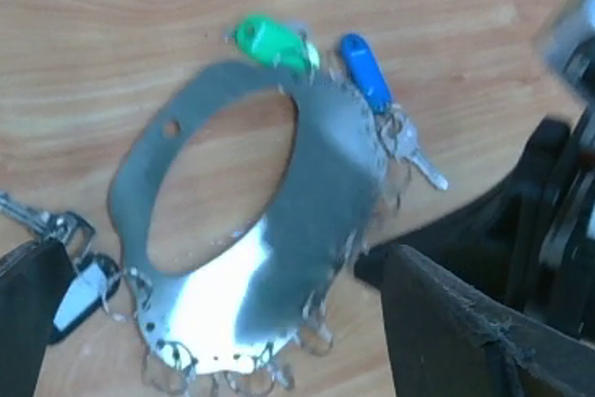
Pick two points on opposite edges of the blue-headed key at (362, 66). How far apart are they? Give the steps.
Physical size ~ 4.8 cm
Edges: (346, 34), (385, 112)
Size in the image = sqrt((385 - 346)**2 + (112 - 34)**2) = 87 px
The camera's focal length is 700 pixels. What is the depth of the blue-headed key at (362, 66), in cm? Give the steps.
Distance from the camera = focal length * physical size / size in the image = 700 * 4.8 / 87 = 38.6 cm
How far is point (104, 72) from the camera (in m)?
0.330
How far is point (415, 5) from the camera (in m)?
0.417
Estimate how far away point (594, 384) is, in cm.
8.0
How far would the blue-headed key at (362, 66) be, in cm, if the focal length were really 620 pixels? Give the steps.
Distance from the camera = focal length * physical size / size in the image = 620 * 4.8 / 87 = 34.2 cm
